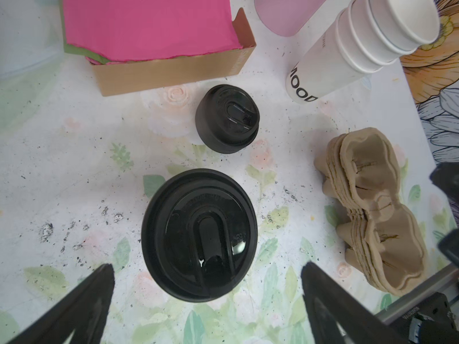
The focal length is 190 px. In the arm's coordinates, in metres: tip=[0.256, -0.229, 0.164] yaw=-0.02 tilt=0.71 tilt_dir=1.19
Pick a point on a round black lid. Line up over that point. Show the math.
Round black lid: pixel (199, 235)
Spot straight below the gripper: (195, 259)
Offset right in the image ≈ 0.003 m
Offset up in the image ≈ 0.013 m
Image right, in the arm's axes = (cos(yaw), sin(yaw)) = (cos(-0.02), sin(-0.02)) = (1.000, -0.020)
Image up, in the arm's axes = (-sin(yaw), cos(yaw)) = (0.020, 1.000)
Move = offset right · image right + offset up · image up = 0.003 · (1.000, -0.020) + 0.013 · (0.020, 1.000) = (0.003, 0.013) m
Goal = tip + move = (0.256, -0.229) + (0.003, 0.013) = (0.259, -0.216) m
Length of the move = √(0.003² + 0.013²) = 0.013 m
Lined up already (within 0.02 m)? 0.013 < 0.02, so yes
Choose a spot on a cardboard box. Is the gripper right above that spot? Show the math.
Cardboard box: pixel (173, 71)
Spot straight below the gripper: (195, 259)
Offset right in the image ≈ -0.010 m
Offset up in the image ≈ 0.189 m
Image right, in the arm's axes = (cos(yaw), sin(yaw)) = (cos(-0.02), sin(-0.02)) = (1.000, -0.020)
Image up, in the arm's axes = (-sin(yaw), cos(yaw)) = (0.020, 1.000)
Move = offset right · image right + offset up · image up = -0.010 · (1.000, -0.020) + 0.189 · (0.020, 1.000) = (-0.006, 0.189) m
Goal = tip + move = (0.256, -0.229) + (-0.006, 0.189) = (0.250, -0.040) m
Length of the move = √((-0.006)² + 0.189²) = 0.189 m
Lined up (within 0.02 m)? 0.189 ≥ 0.02, so no
